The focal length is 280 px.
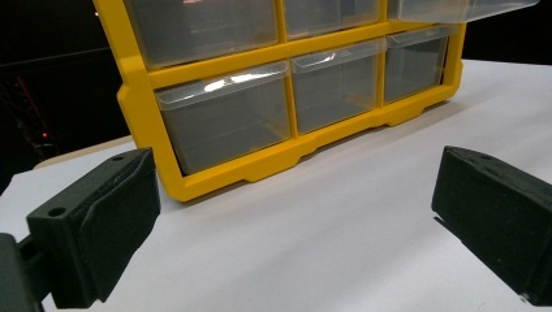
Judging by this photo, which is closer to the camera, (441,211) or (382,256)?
(441,211)

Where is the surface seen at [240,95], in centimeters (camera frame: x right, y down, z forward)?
(-3.1, -5.3, 25.0)

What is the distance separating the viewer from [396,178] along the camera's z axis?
258 millimetres

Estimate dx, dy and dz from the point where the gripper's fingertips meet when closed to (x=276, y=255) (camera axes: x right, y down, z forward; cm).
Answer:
(-0.9, 6.3, 8.4)

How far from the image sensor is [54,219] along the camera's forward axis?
57 millimetres

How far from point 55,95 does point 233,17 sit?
4.215ft

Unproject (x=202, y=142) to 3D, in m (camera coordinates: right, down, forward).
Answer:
(-0.064, -0.012, 0.250)

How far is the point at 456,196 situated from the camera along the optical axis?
8.4 cm

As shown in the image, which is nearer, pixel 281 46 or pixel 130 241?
pixel 130 241

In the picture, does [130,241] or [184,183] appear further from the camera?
[184,183]

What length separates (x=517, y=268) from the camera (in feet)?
0.22

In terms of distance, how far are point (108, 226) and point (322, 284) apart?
13.9 cm

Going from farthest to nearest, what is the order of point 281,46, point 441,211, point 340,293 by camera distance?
point 281,46
point 340,293
point 441,211

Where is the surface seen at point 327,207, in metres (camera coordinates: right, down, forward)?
(0.044, 0.043, 0.234)

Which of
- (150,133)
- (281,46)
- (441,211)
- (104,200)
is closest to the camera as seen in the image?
(104,200)

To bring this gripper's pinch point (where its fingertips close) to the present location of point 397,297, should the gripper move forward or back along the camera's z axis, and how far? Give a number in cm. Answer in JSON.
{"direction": "forward", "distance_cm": 4.6}

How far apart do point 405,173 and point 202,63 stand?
204mm

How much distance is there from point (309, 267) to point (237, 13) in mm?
198

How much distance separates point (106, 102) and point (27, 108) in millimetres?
280

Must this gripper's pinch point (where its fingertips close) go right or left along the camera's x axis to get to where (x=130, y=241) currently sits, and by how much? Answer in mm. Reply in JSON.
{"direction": "left", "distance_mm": 50}

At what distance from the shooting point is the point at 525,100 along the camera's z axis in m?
0.37

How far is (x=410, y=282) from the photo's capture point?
0.17 meters

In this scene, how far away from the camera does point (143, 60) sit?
0.671 feet

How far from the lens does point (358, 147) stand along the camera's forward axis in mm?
317

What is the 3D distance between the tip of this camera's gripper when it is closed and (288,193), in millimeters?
149

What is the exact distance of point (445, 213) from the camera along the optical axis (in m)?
0.09

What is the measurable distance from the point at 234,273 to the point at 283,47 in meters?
0.19
